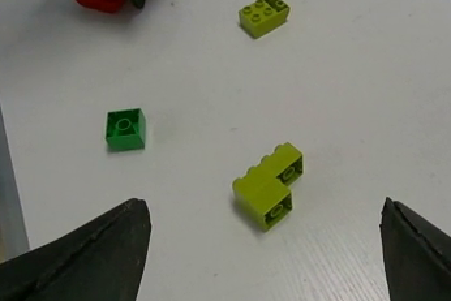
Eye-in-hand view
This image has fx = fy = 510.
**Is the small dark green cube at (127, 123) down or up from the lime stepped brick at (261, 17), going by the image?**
Down

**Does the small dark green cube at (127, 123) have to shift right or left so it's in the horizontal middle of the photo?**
Right

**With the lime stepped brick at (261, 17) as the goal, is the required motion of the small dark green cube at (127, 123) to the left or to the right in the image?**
Right

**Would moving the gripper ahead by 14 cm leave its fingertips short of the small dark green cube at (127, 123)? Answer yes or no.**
Yes

